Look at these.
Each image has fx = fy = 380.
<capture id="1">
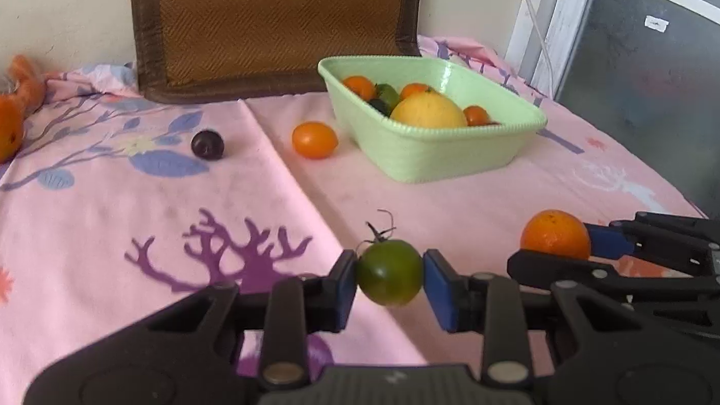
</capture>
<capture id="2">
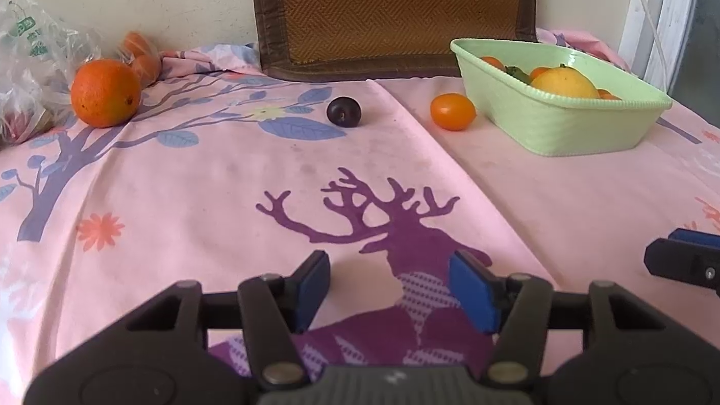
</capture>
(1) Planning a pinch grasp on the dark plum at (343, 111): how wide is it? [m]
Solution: 0.027 m
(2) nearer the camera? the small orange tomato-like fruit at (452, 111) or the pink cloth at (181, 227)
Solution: the pink cloth
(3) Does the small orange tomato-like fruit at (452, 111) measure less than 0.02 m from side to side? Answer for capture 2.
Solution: no
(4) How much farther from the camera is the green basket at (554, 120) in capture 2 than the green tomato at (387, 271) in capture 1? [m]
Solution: 0.103 m
